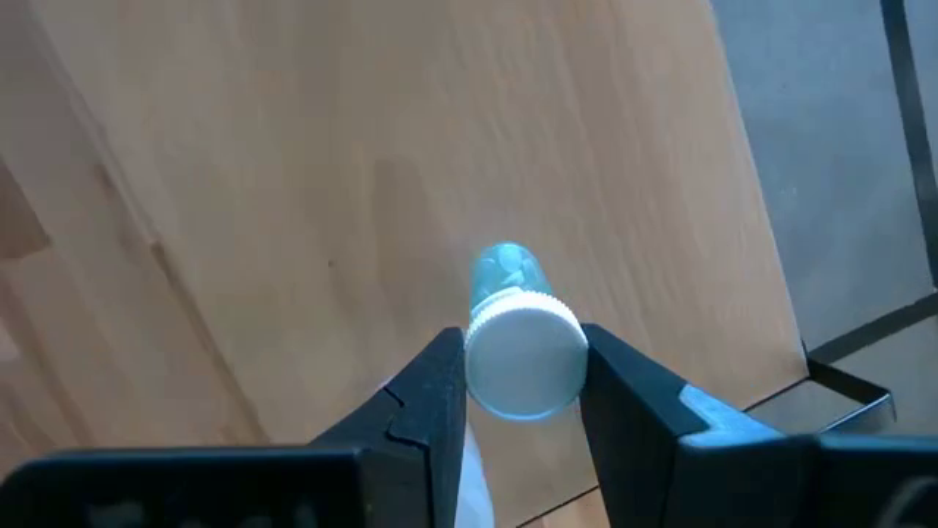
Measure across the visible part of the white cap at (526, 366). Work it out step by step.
Physical size ≈ 2.6 cm
Endpoints: (526, 292), (526, 420)
Apparent size = 420 − 292 = 128 px
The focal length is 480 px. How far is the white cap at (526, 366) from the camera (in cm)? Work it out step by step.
Distance from the camera = focal length × physical size ÷ apparent size = 480 × 2.6 ÷ 128 = 9.8 cm
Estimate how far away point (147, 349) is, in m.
0.282
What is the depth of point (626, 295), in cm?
17.3
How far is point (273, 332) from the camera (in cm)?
29.5
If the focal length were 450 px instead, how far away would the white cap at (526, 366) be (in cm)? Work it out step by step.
Distance from the camera = focal length × physical size ÷ apparent size = 450 × 2.6 ÷ 128 = 9.1 cm
